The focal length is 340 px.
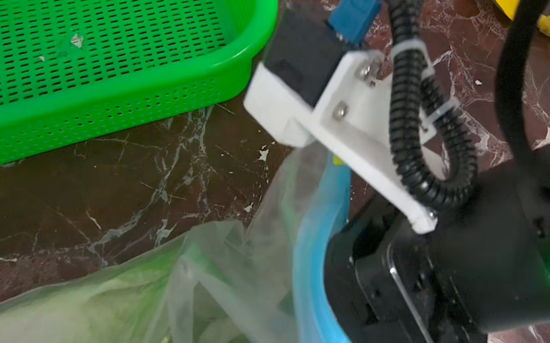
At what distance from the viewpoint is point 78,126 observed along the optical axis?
1.016 feet

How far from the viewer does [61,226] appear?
12.95 inches

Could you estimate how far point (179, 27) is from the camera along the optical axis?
15.14 inches

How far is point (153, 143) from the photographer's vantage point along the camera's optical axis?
0.348 m

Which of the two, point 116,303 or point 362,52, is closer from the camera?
point 362,52

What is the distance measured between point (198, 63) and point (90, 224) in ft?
0.550

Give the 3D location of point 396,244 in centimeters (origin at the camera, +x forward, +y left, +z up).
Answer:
(10.1, -3.9, -2.2)

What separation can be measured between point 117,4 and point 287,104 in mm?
342

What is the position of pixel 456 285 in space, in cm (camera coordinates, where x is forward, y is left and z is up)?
(10.8, -6.4, -3.8)

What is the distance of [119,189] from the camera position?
0.335 m

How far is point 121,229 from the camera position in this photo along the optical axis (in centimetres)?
32.3

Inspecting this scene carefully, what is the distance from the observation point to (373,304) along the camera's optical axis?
10.2cm

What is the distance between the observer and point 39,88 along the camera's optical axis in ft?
1.222

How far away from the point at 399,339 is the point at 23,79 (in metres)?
0.400

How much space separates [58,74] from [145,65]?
7.5 centimetres

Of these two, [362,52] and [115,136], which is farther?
[115,136]

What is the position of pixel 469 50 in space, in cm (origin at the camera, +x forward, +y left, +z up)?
(35.1, -22.1, 13.0)

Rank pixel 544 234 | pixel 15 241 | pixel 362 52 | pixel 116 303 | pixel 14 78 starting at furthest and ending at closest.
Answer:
pixel 14 78 > pixel 15 241 > pixel 116 303 > pixel 362 52 > pixel 544 234

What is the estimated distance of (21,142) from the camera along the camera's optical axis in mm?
309

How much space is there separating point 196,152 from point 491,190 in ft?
0.907

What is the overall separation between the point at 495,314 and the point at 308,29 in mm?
114

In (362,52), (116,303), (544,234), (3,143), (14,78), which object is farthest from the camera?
(14,78)
